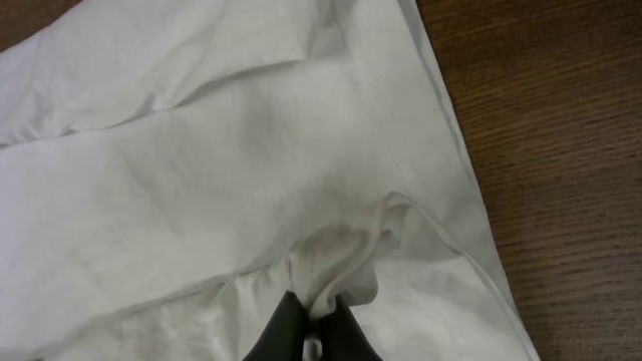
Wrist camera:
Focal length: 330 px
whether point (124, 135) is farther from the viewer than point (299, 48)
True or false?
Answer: True.
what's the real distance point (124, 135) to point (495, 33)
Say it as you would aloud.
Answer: Eighteen centimetres.
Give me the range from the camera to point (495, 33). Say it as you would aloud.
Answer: Twelve centimetres.
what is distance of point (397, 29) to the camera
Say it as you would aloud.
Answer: Thirteen centimetres.
